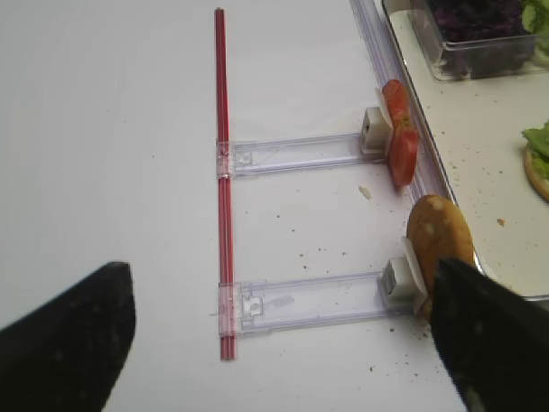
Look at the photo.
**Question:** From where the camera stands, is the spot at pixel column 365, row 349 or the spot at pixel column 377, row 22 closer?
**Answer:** The spot at pixel column 365, row 349.

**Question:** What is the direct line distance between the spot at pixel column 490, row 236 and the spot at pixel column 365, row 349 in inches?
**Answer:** Roughly 5.4 in.

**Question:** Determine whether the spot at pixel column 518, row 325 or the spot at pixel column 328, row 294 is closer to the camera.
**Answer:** The spot at pixel column 518, row 325.

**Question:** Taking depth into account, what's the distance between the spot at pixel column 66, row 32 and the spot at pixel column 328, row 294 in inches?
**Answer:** Roughly 16.9 in.

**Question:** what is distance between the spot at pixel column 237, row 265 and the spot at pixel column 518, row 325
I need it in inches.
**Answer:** Roughly 11.2 in.

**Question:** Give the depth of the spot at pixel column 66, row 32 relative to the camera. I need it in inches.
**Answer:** Roughly 20.3 in.

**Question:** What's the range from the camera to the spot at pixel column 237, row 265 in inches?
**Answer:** Roughly 13.9 in.

